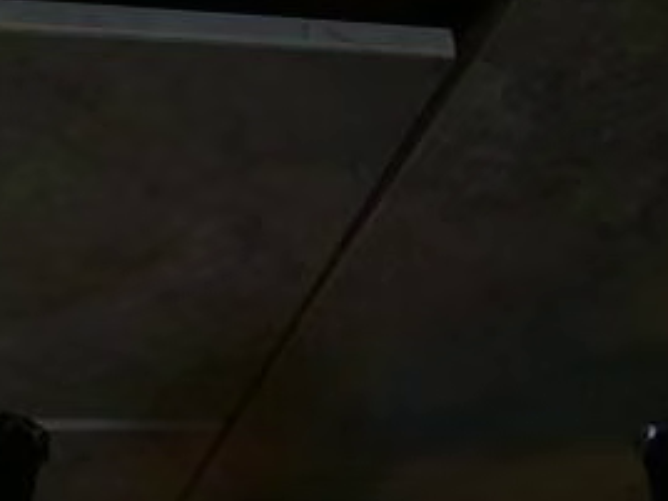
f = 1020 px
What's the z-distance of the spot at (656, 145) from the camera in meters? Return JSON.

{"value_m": 0.26}

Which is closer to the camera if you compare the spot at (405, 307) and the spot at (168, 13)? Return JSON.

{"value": "spot at (168, 13)"}

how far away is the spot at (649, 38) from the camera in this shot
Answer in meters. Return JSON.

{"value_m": 0.22}

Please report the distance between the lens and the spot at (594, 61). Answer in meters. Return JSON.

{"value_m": 0.22}

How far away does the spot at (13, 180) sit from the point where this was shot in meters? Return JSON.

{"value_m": 0.23}

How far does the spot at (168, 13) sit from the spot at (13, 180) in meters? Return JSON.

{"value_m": 0.06}

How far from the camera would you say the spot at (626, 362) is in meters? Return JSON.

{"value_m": 0.42}

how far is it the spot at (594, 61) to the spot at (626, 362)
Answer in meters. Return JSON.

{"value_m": 0.23}

